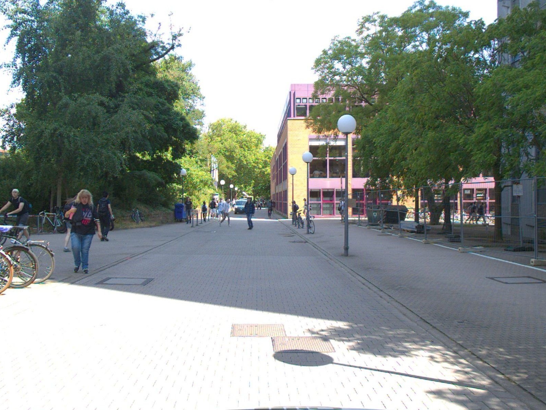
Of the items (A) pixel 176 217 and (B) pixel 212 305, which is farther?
(A) pixel 176 217

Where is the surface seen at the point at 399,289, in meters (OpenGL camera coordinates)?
(2.24, -1.42, -9.73)

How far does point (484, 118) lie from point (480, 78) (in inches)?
50.5

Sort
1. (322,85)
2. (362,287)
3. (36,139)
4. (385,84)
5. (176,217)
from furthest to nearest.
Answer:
(176,217)
(322,85)
(385,84)
(36,139)
(362,287)

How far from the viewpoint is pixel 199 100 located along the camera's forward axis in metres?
76.5

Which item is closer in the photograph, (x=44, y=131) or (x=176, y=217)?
(x=44, y=131)

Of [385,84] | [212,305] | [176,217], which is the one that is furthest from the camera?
[176,217]

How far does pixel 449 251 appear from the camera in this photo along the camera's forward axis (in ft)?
53.3

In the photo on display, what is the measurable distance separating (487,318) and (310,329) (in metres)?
2.36

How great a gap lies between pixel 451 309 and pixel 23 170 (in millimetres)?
24510

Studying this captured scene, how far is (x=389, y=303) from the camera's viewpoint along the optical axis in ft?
28.4

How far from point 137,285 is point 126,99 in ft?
80.5

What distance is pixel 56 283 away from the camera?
9.92m

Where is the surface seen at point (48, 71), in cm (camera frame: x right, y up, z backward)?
(-986, 557, -2413)

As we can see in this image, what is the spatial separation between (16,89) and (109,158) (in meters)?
4.80

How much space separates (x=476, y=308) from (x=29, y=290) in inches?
274

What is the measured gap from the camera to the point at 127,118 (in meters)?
26.8

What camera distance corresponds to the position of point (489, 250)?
52.7ft

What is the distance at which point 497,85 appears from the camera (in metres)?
16.2

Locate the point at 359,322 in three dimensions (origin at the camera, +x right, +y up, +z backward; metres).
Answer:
(1.13, -1.46, -7.18)

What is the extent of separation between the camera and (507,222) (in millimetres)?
31974

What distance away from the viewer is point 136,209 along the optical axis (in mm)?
35896
